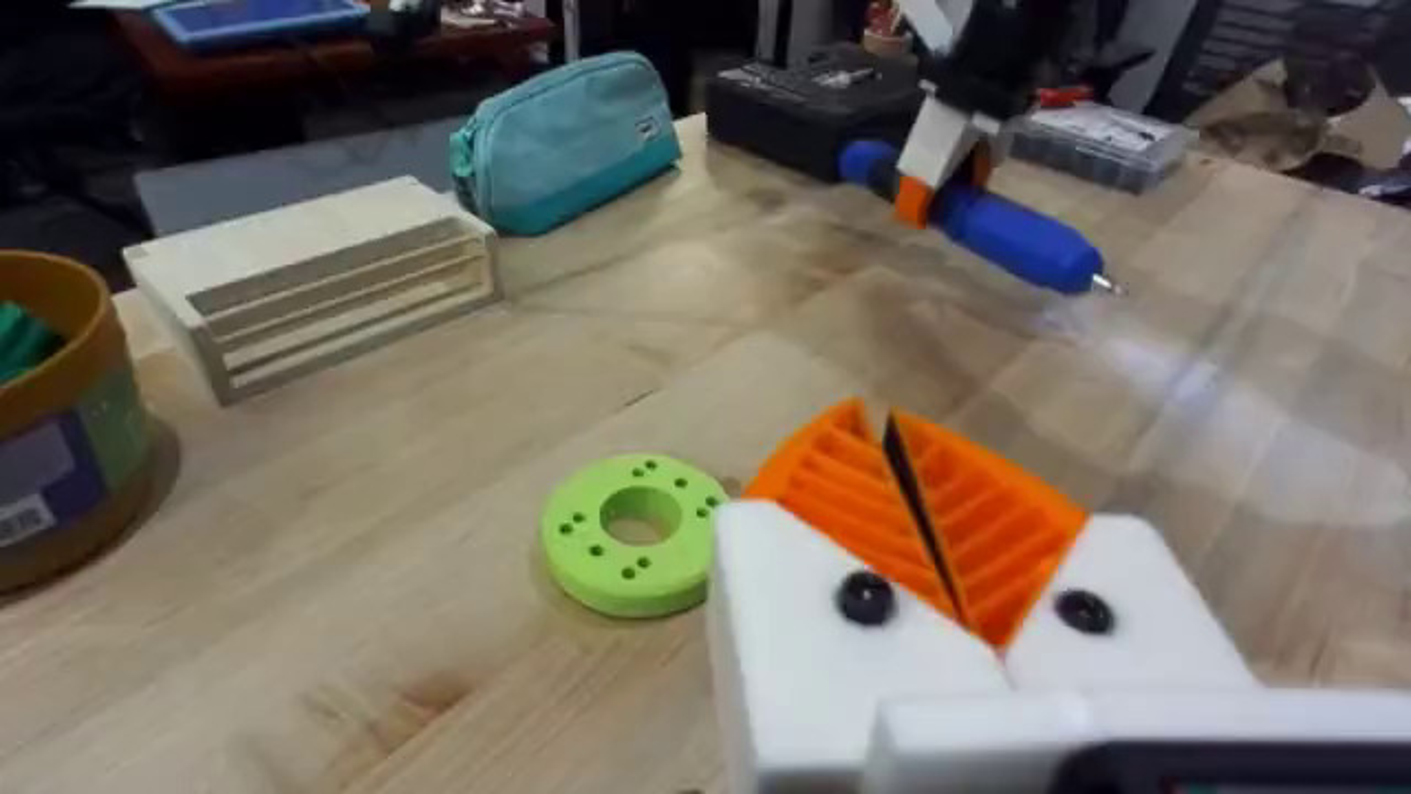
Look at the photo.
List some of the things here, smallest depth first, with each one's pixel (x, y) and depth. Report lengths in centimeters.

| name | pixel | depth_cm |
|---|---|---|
| brown plastic tub | [78, 453] | 32.5 |
| green ring | [614, 578] | 33.8 |
| wooden box | [263, 301] | 45.6 |
| teal pencil case | [563, 142] | 62.6 |
| black tool case | [801, 117] | 71.7 |

